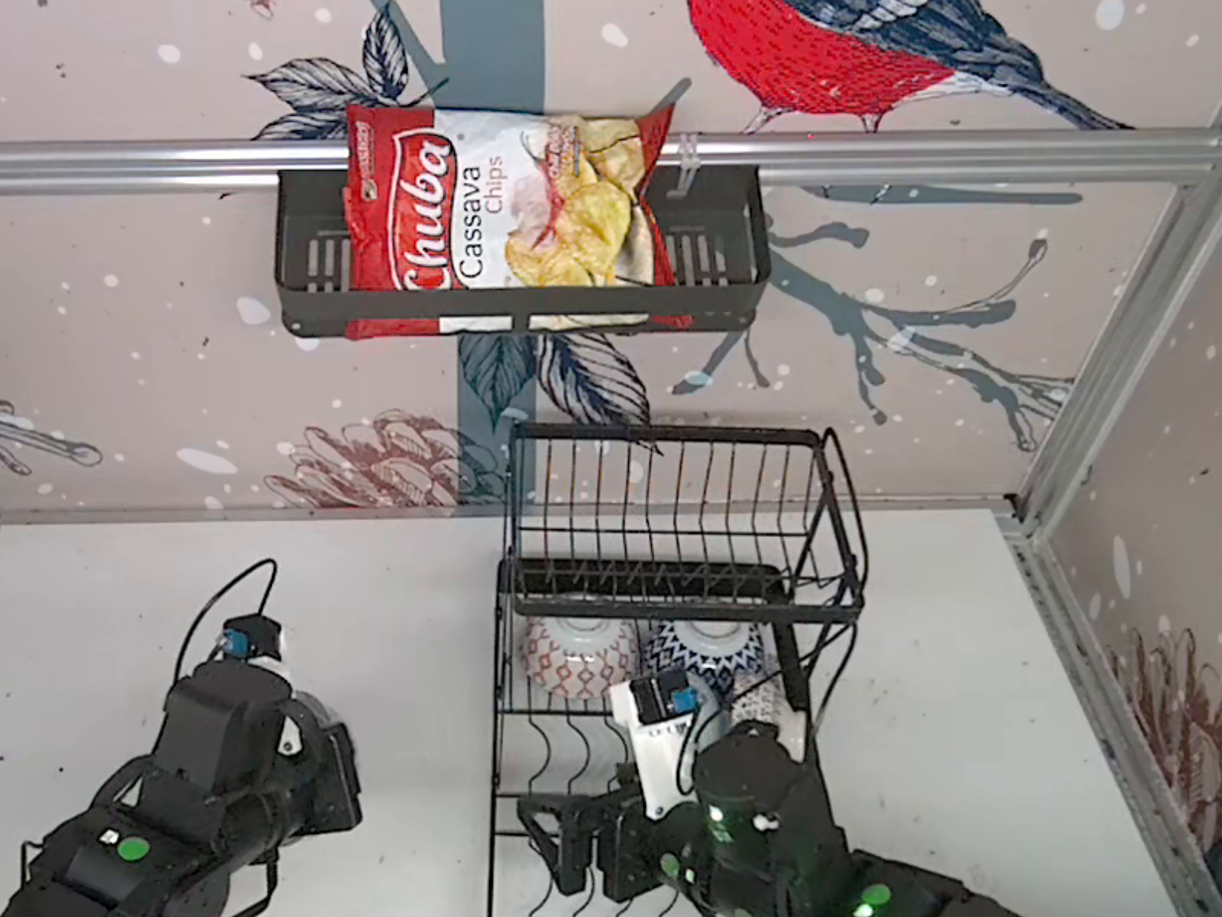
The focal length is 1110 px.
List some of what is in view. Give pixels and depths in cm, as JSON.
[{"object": "red cassava chips bag", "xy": [436, 200], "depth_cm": 88.3}]
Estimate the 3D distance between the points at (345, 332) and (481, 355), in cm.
25.0
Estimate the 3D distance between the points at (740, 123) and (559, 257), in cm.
21.6
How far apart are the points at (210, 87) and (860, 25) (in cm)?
53.2
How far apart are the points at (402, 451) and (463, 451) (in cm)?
6.7
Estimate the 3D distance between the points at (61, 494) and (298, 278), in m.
0.463
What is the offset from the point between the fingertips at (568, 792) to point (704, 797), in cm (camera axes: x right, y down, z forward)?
5.5, -3.0, -19.6
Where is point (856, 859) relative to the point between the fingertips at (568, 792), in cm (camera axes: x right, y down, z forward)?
15.1, 1.2, -16.5
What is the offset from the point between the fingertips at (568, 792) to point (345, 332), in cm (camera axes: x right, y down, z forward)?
-17.3, -36.3, 9.8
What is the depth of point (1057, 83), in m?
0.929
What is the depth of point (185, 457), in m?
1.225
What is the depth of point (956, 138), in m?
0.948
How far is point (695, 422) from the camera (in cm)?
119.5
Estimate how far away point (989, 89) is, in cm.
92.9
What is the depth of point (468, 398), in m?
1.173
